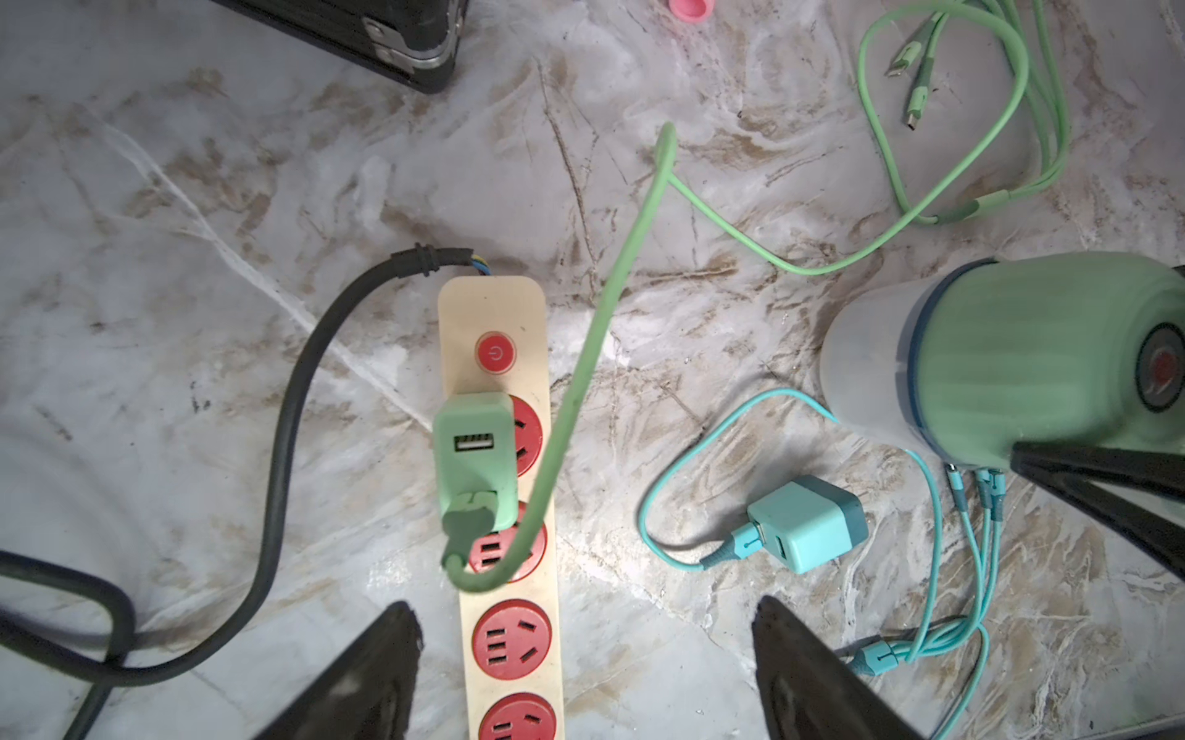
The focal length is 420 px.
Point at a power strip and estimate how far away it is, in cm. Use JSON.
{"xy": [491, 309], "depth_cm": 17.9}
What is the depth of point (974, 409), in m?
0.166
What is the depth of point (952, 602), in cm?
29.4
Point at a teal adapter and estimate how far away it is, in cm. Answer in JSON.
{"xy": [808, 517], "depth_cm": 21.9}
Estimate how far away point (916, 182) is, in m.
0.253
